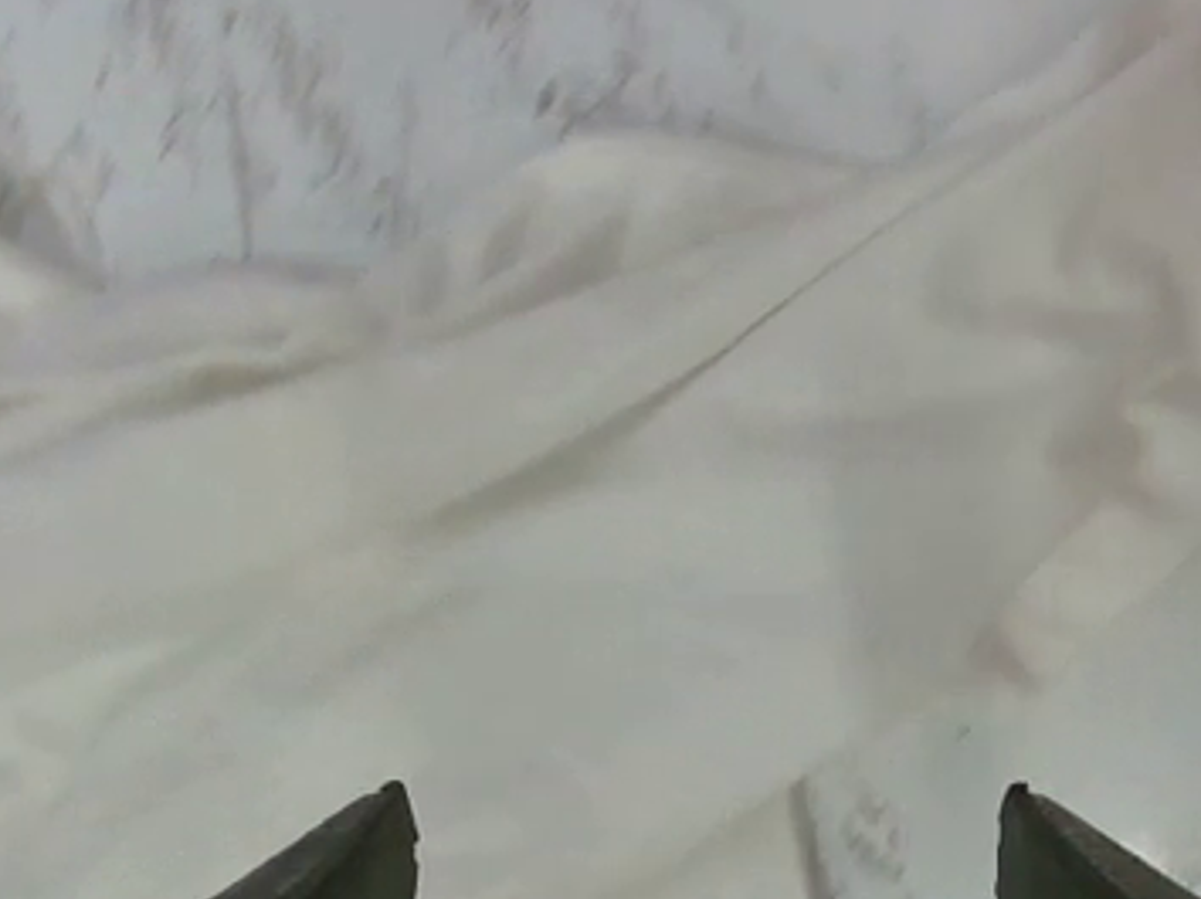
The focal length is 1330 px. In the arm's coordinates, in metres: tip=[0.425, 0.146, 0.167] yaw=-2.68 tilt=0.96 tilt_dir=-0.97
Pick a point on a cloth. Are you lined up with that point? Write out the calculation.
Cloth: pixel (571, 520)
Going straight down, the gripper lands at: (835, 787)
Error right in the image: about -0.060 m
Error up in the image: about 0.061 m
Image right, in the arm's axes = (cos(yaw), sin(yaw)) = (cos(-2.68), sin(-2.68)) = (-0.895, -0.445)
Image up, in the arm's axes = (-sin(yaw), cos(yaw)) = (0.445, -0.895)
Move = error right * image right + error up * image up = -0.060 * (-0.895, -0.445) + 0.061 * (0.445, -0.895) = (0.081, -0.028) m
New position = tip + move = (0.425, 0.146) + (0.081, -0.028) = (0.506, 0.118) m
Length of the move = sqrt(0.081^2 + (-0.028)^2) = 0.086 m
Lined up (within 0.02 m)? 0.086 >= 0.02, so no
